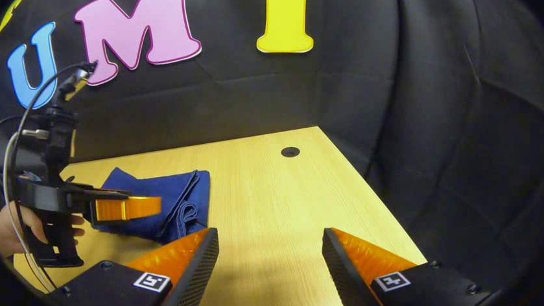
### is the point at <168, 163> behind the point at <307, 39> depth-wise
Yes

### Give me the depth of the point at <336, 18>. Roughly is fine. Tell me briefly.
465 mm or so.

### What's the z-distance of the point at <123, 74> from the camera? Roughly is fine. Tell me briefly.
About 441 mm from the camera.

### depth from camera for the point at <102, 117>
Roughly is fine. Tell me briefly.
Somewhere near 504 mm.

